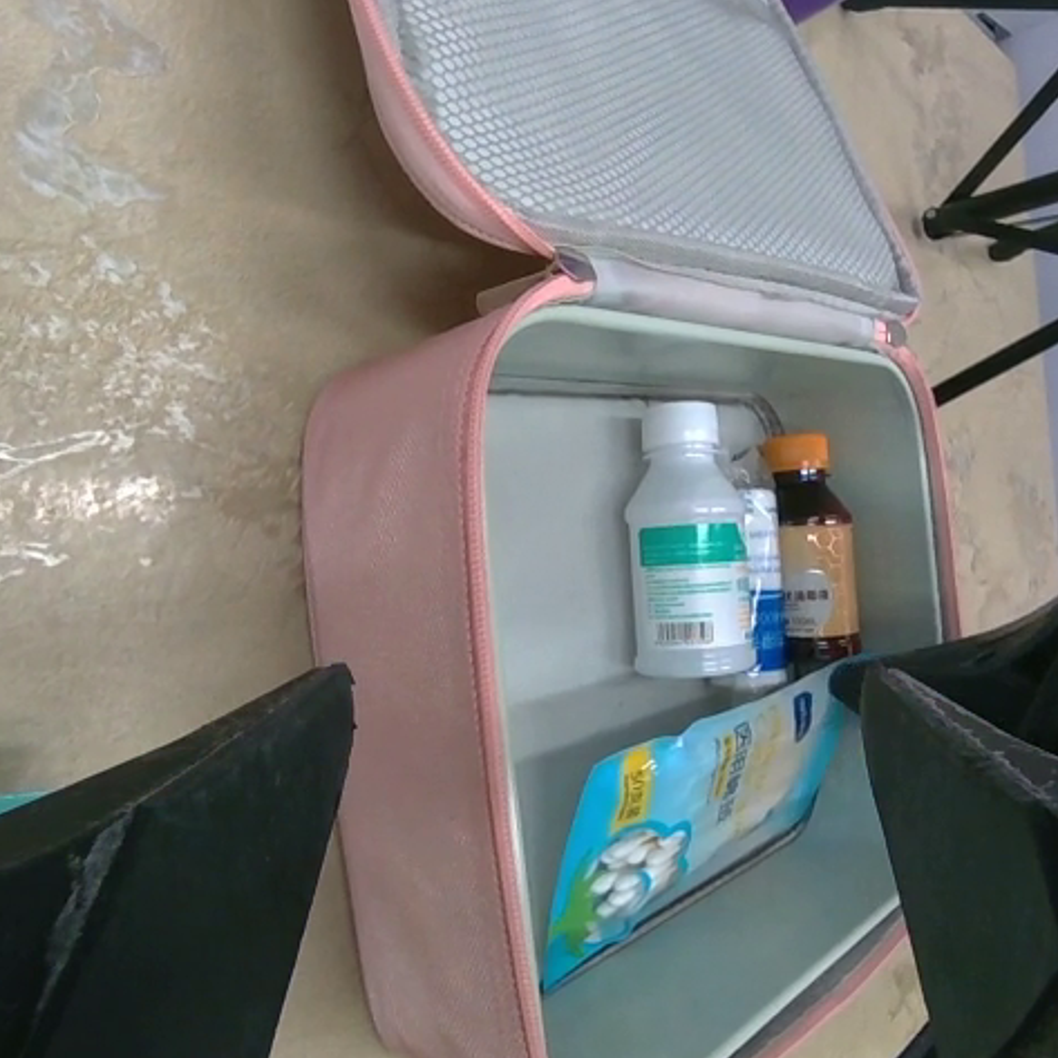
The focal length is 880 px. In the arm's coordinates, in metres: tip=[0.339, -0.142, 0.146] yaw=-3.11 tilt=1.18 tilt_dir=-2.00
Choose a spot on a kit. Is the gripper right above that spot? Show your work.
Kit: pixel (649, 142)
Spot straight below the gripper: (442, 679)
Gap right in the picture ~ 0.078 m
Gap up in the picture ~ 0.162 m
Picture right, in the arm's axes = (cos(yaw), sin(yaw)) = (cos(-3.11), sin(-3.11)) = (-1.000, -0.032)
Picture up, in the arm's axes = (-sin(yaw), cos(yaw)) = (0.032, -1.000)
Move = gap right * picture right + gap up * picture up = 0.078 * (-1.000, -0.032) + 0.162 * (0.032, -1.000) = (-0.073, -0.164) m
Target = tip + move = (0.339, -0.142) + (-0.073, -0.164) = (0.266, -0.306) m
Distance to move = sqrt((-0.073)**2 + (-0.164)**2) = 0.180 m
Lined up (within 0.02 m)? 0.180 >= 0.02, so no
